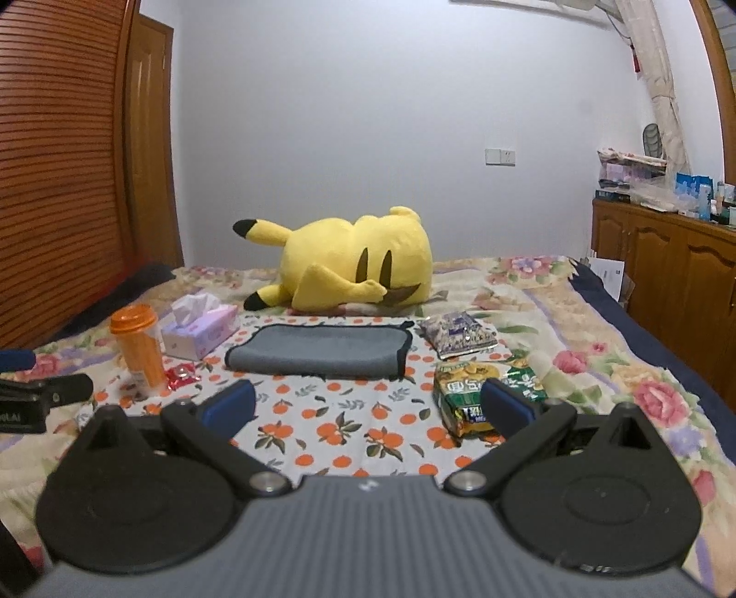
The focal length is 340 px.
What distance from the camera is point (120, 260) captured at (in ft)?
3.073

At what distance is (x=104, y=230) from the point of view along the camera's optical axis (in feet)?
2.772

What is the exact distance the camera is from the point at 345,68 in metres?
1.575

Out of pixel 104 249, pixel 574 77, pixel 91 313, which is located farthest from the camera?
pixel 574 77

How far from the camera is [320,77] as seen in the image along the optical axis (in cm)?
160.3

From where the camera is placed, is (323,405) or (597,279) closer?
(323,405)

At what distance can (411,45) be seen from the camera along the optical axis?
1.486 m

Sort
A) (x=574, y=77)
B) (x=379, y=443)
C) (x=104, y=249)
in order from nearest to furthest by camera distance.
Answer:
(x=379, y=443) → (x=104, y=249) → (x=574, y=77)

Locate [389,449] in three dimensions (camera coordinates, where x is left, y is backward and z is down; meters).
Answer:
(-0.023, -0.364, 0.169)

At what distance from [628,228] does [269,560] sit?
183.8 cm

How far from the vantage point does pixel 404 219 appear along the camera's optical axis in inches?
32.74

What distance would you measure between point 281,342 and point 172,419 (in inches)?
21.71

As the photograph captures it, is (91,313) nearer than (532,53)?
Yes

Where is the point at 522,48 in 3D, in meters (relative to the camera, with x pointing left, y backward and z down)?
(-0.871, -1.395, -1.454)

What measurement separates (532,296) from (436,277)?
30.6 centimetres

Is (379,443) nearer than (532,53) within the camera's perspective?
Yes

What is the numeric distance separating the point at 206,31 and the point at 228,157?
99.1cm

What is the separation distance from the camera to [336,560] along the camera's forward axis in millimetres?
38

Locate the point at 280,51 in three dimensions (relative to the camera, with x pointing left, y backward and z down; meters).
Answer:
(0.528, -1.557, -1.484)

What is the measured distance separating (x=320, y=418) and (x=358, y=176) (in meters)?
1.602

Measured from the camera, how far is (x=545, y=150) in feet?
5.214

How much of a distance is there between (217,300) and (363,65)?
1.609 m

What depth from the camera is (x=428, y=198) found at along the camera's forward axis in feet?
5.851
